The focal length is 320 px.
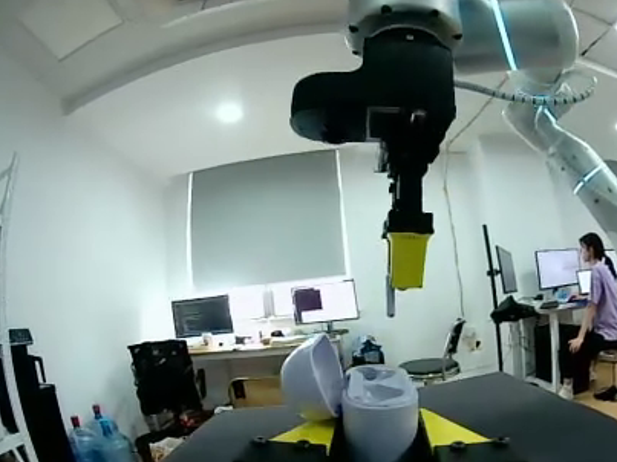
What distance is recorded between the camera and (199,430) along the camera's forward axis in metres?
0.516

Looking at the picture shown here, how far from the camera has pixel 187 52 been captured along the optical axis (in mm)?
1721

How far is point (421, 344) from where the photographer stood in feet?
8.822

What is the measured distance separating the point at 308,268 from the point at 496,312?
1.696 metres

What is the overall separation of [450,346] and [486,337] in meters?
1.562

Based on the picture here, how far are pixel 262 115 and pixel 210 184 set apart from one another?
1.120 meters

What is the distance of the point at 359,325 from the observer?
2.805 meters

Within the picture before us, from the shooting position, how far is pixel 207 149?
293.3cm

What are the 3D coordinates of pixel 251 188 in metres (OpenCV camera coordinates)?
(-0.583, -0.436, 3.252)

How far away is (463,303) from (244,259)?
7.052 ft

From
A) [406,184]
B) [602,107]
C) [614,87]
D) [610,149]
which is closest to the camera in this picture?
[406,184]

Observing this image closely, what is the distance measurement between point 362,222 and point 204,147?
5.504 feet

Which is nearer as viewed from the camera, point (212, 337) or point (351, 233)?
point (212, 337)

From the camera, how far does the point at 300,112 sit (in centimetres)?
21.0

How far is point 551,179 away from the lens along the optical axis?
109.78 inches

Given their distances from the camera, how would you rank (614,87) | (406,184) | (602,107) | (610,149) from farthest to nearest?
(610,149) > (602,107) > (614,87) > (406,184)

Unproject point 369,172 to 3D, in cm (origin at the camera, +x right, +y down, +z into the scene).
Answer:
(58.8, -59.6, 314.8)

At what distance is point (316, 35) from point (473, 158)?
222.3cm

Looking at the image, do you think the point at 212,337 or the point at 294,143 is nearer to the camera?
the point at 212,337

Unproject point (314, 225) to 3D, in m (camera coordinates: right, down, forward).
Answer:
(0.057, -0.051, 3.076)

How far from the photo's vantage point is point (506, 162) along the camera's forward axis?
2.896 m

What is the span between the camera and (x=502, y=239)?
2.728m

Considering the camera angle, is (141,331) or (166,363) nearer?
(166,363)
